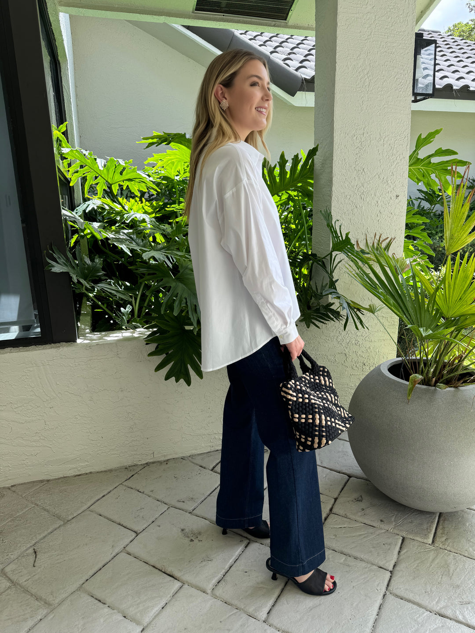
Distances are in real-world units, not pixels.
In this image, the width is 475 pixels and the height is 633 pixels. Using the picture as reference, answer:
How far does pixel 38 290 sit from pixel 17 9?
1159mm

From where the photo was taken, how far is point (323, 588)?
1.63 metres

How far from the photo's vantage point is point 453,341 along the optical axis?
5.74 ft

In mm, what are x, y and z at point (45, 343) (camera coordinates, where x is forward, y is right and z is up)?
(2246, -911, -126)

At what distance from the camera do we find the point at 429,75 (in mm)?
4156

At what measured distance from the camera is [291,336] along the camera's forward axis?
4.70 ft

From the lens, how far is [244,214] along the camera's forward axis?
1328 millimetres

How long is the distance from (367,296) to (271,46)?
563 centimetres

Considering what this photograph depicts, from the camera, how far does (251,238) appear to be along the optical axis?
1.34 meters

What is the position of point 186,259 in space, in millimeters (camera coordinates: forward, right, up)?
(2375, -254, 287)

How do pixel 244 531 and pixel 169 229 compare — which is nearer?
pixel 244 531

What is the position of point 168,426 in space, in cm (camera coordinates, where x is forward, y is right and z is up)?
(247, -36, -57)

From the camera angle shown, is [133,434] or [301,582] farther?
[133,434]

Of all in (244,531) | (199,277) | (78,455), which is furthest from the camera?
(78,455)

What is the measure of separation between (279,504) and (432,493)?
694 millimetres

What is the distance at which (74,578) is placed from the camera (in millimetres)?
1723

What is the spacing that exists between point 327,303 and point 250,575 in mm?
1346

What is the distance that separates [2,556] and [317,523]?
1222 mm

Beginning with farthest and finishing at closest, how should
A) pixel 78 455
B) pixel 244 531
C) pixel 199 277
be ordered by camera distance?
pixel 78 455 → pixel 244 531 → pixel 199 277

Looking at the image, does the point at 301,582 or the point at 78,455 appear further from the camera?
the point at 78,455

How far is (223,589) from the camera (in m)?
1.67

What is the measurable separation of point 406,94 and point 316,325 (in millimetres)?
1256

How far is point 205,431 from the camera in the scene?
2.54 meters
